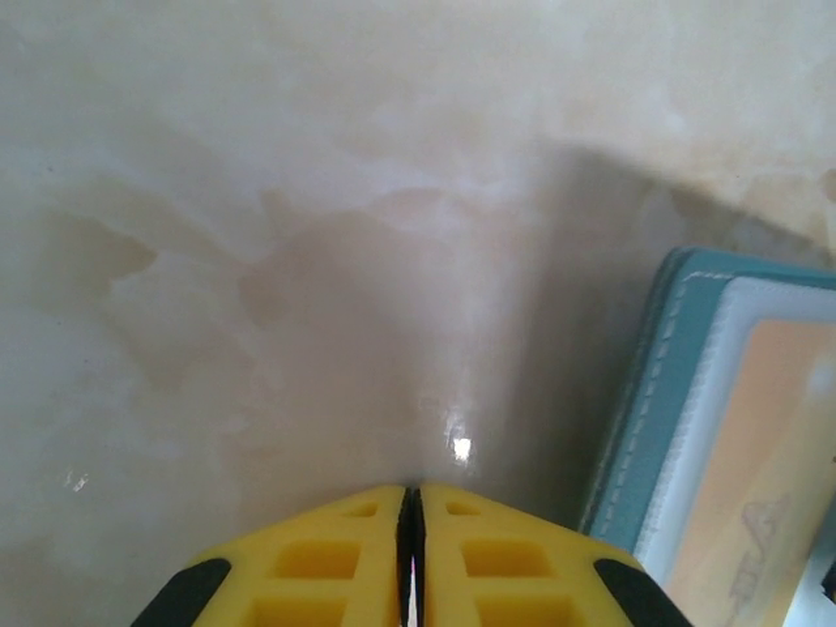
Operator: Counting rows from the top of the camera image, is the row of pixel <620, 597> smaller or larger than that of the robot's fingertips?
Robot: Larger
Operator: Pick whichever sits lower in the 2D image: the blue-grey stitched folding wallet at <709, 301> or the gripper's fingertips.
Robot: The gripper's fingertips
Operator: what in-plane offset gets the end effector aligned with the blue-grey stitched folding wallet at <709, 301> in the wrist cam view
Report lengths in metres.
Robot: Right: 0.045m, up: 0.040m
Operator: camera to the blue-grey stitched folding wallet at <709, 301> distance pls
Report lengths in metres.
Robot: About 0.078m
